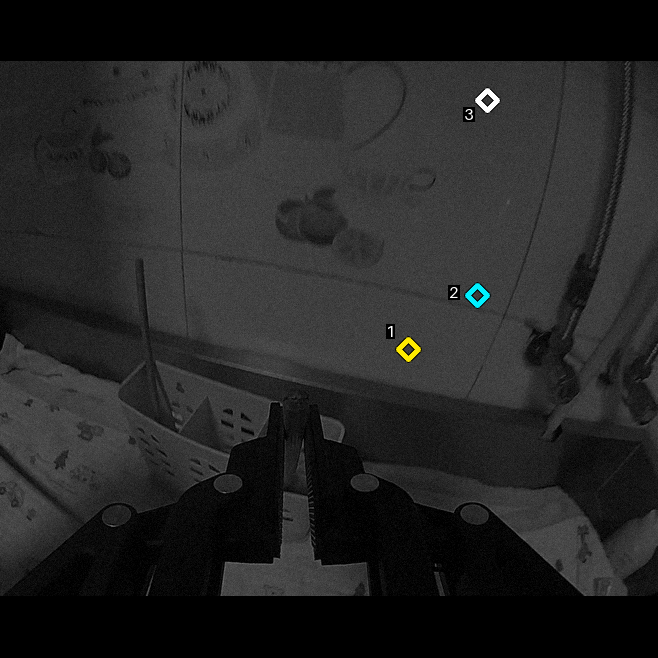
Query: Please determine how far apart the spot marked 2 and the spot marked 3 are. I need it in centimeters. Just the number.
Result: 17.6
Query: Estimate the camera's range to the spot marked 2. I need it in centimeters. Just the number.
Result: 31.7
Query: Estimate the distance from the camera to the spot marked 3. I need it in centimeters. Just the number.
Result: 22.5
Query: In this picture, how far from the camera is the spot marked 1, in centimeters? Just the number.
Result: 36.2
